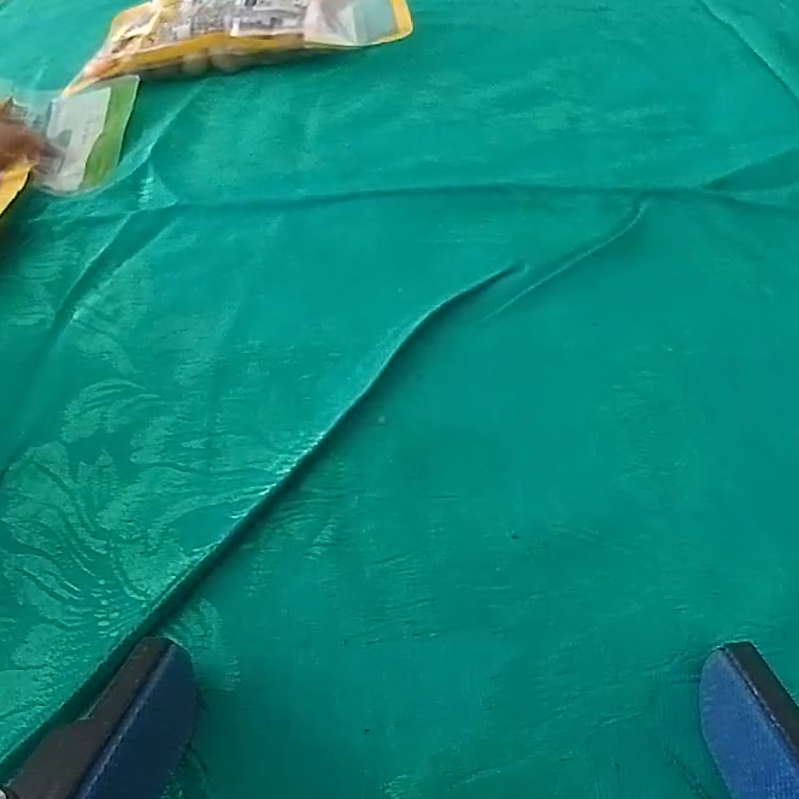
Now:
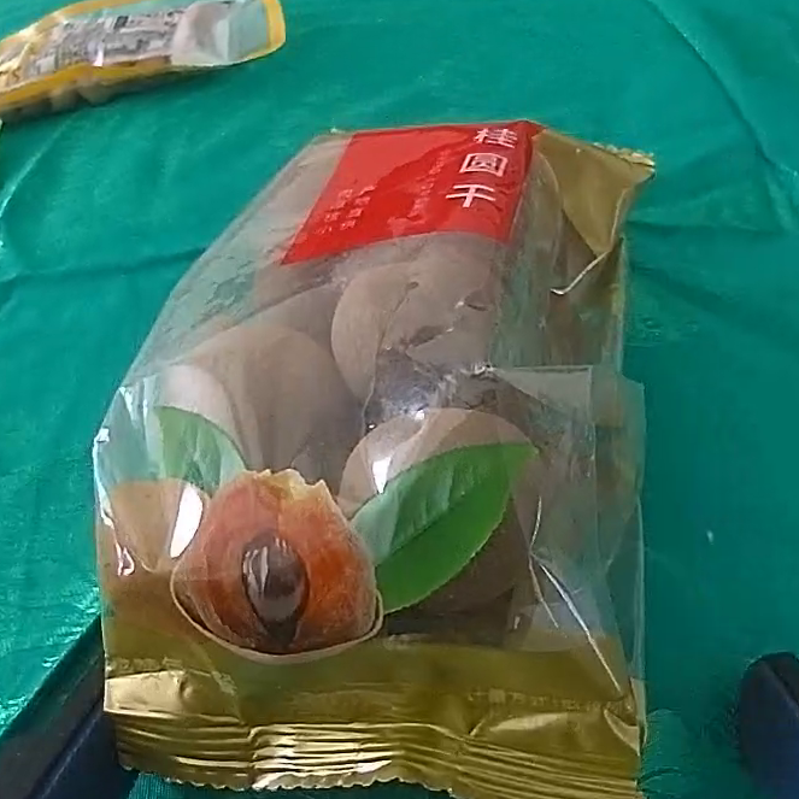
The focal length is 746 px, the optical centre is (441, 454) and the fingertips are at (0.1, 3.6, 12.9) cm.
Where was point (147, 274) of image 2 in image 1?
[305, 210]
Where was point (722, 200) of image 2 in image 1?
out of view
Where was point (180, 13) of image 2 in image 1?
out of view
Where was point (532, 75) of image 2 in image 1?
[631, 78]
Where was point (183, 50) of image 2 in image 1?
[315, 29]
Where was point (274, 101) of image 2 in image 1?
[402, 82]
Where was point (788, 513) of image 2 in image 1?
out of view
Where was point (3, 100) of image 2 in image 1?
[137, 60]
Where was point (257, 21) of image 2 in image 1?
[382, 10]
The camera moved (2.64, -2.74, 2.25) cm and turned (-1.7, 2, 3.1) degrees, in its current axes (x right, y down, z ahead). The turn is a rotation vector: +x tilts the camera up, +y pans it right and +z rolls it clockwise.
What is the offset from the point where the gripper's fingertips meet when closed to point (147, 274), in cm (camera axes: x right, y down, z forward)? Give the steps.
In image 1: (305, 210)
Lens distortion: too large to triangulate
Estimated depth ~ 18.0 cm
Right of the camera ~ -7.7 cm
Down from the camera ~ -4.7 cm
Offset = (right, down, depth) - fingertips = (-7.7, -4.7, 18.0) - (0.1, 3.6, 12.9) = (-7.8, -8.3, 5.1) cm
Is that point where the fingertips would close? no
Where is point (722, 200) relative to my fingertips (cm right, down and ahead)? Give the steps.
In image 1: out of view, so can't triangulate
Estimated depth ~ 19.6 cm
Right of the camera ~ 8.1 cm
Down from the camera ~ -7.3 cm
Offset = (right, down, depth) - fingertips = (8.1, -7.3, 19.6) - (0.1, 3.6, 12.9) = (8.0, -10.9, 6.7) cm
Is that point where the fingertips would close? no
